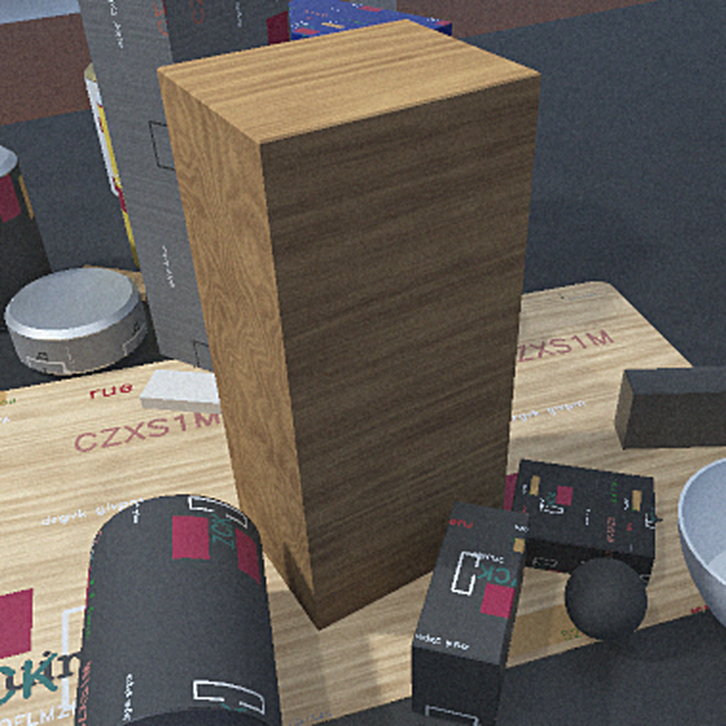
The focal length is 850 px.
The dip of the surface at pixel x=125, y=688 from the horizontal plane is 19°.
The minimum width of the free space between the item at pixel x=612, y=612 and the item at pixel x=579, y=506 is 0.008 meters.
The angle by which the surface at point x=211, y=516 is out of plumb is 58°.
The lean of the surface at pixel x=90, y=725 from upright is 47°.
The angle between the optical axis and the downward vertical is 54°.
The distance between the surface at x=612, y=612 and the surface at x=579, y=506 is 0.068 meters.
